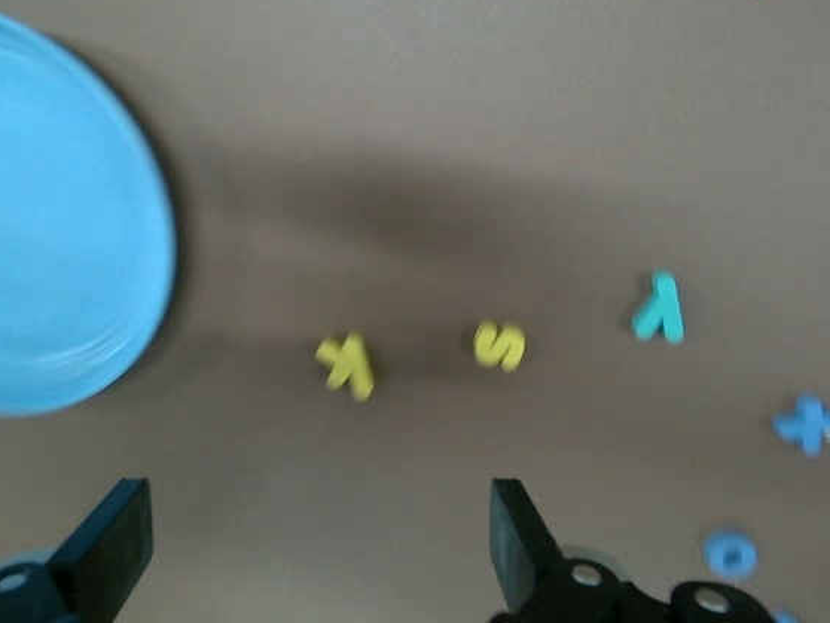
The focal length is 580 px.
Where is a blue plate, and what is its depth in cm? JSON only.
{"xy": [29, 243], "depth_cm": 28.6}
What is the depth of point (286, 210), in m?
0.281
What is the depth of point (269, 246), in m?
0.287
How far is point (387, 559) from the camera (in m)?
0.342
